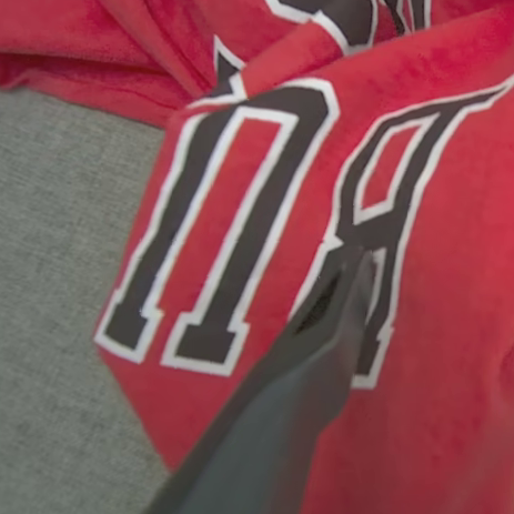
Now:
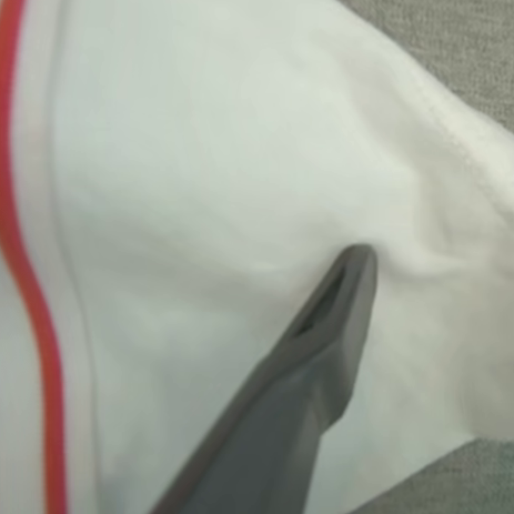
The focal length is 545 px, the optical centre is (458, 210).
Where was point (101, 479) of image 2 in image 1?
out of view
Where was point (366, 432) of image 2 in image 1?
out of view
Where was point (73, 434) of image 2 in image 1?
out of view
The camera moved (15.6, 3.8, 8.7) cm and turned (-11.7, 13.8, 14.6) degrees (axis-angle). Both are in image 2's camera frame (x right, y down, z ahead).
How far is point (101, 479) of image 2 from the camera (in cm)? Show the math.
In image 1: out of view, so can't triangulate
Depth ~ 9.6 cm
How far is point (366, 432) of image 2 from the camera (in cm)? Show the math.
In image 1: out of view, so can't triangulate
Depth ~ 10.7 cm
